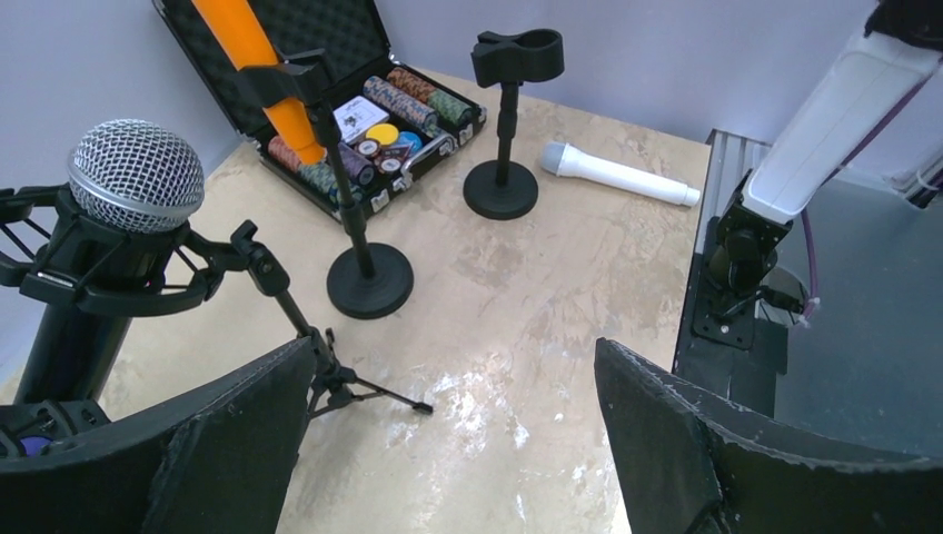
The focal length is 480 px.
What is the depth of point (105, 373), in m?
0.250
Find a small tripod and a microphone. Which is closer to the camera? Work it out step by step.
Small tripod: at (237, 256), depth ≈ 28.3 cm
Microphone: at (564, 160), depth ≈ 69.6 cm
Compare the depths: 28.3 < 69.6
Closer: small tripod
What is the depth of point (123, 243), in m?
0.209
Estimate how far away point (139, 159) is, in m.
0.203
